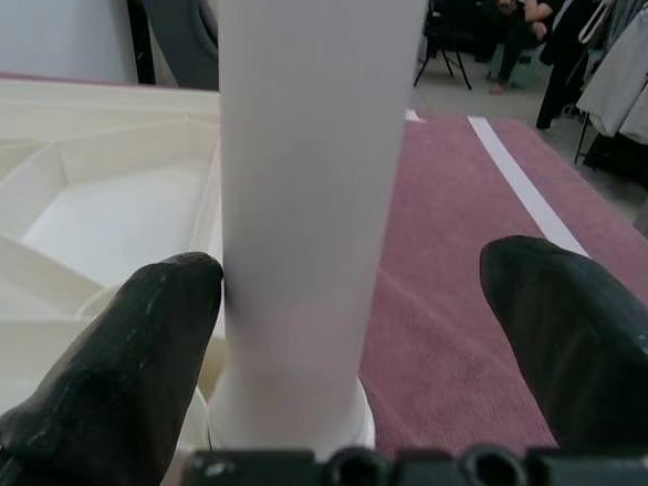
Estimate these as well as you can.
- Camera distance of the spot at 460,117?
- Approximately 51.9 cm.
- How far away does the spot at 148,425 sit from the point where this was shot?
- I'd estimate 6.5 cm.
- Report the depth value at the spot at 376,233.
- Roughly 9.8 cm from the viewpoint.
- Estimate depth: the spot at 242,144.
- 8.5 cm.
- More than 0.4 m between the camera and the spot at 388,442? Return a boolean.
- false
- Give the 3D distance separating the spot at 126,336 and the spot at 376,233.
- 5.4 cm or so.
